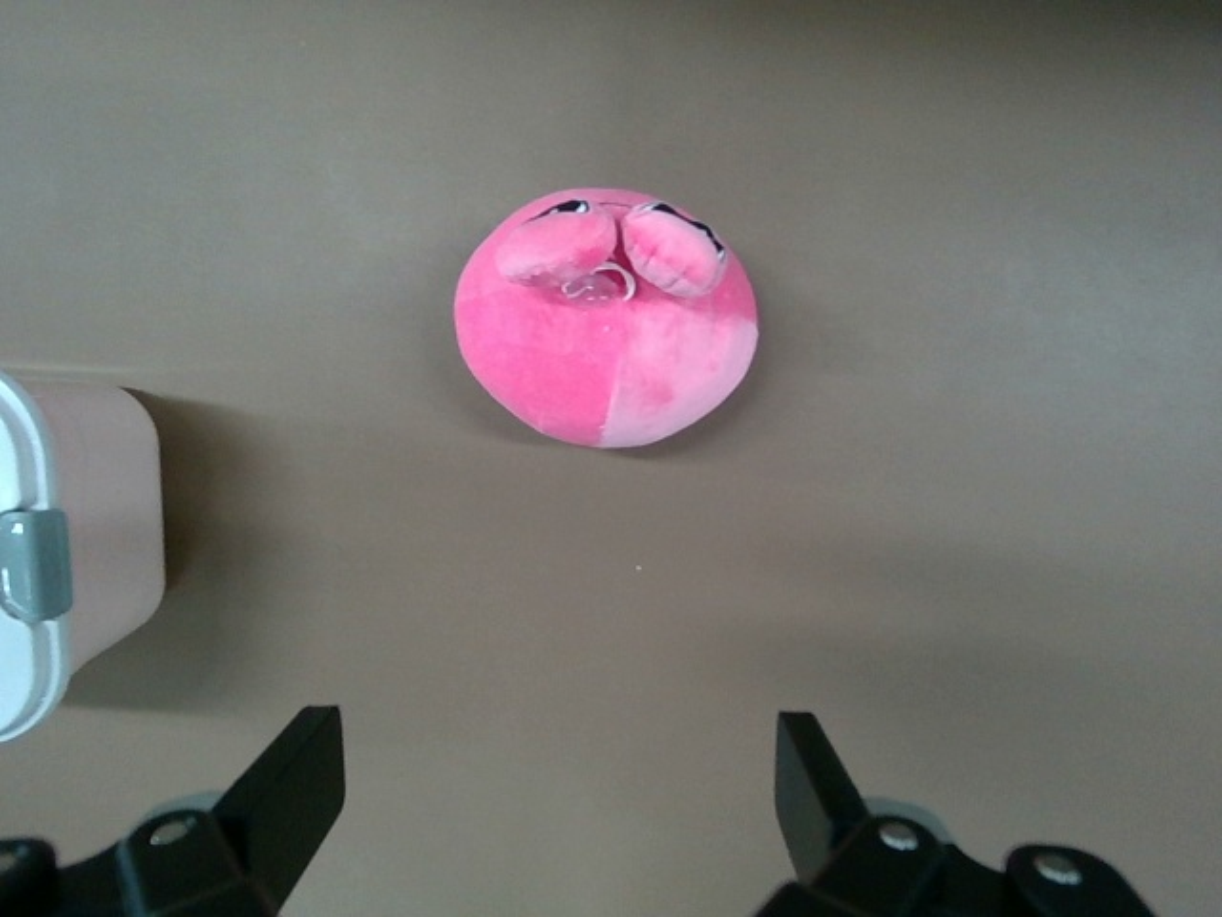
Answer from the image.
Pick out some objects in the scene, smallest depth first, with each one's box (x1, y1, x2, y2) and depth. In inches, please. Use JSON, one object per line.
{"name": "pink plush toy", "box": [454, 189, 758, 447], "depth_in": 16.0}
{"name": "plastic food container", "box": [0, 373, 164, 741], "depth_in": 18.3}

